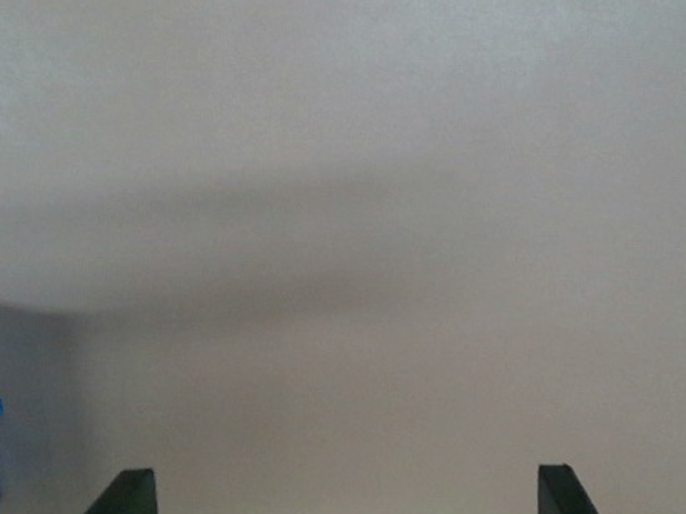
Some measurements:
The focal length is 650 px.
- Tell me the distance from the camera to point column 211, row 59. Answer in centimetres. Round it.
- 61 cm
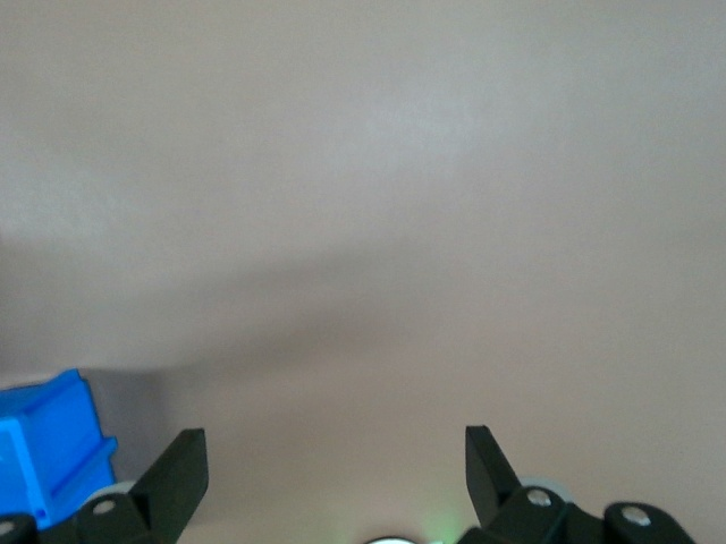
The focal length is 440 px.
- Tell me the distance from the camera to point column 343, row 138. Answer in centimetres. Round it.
- 58 cm
